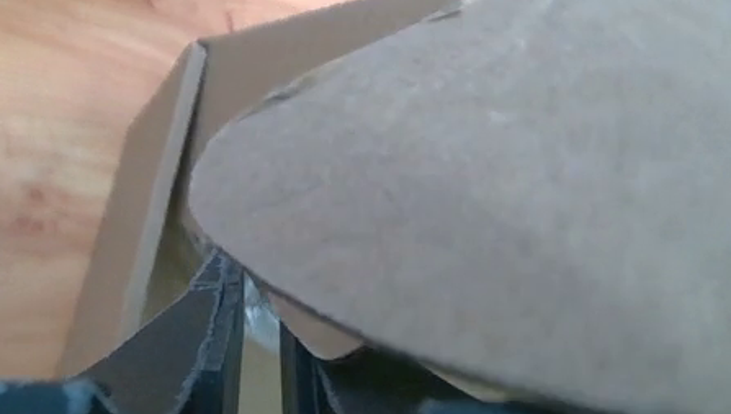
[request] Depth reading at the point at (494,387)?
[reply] By my estimate, the point at (494,387) is 67 mm from the camera.
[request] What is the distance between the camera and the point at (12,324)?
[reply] The distance from the camera to the point at (12,324) is 209 mm.
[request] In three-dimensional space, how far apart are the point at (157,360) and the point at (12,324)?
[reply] The distance from the point at (157,360) to the point at (12,324) is 154 mm.
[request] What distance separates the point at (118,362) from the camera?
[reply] The picture puts the point at (118,362) at a depth of 82 mm.
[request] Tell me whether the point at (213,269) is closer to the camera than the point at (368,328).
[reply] No
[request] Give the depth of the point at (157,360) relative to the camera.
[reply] The depth of the point at (157,360) is 82 mm.
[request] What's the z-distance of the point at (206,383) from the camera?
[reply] Looking through the camera, the point at (206,383) is about 76 mm away.
